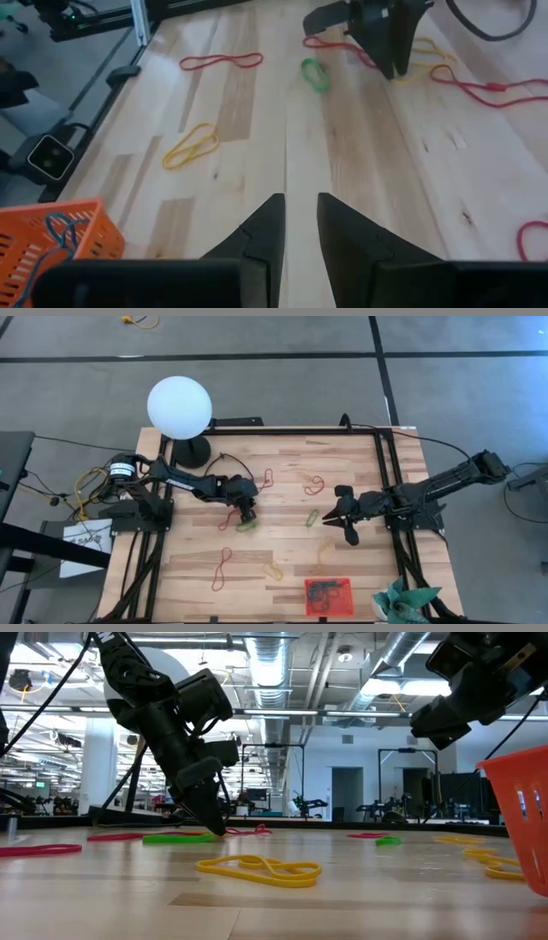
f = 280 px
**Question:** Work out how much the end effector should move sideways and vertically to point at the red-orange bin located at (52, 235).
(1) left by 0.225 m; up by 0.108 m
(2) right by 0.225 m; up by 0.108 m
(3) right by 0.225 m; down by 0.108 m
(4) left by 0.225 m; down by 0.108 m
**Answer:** (4) left by 0.225 m; down by 0.108 m

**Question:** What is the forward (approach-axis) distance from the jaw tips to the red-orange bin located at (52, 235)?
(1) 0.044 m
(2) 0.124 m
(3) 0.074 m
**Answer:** (2) 0.124 m

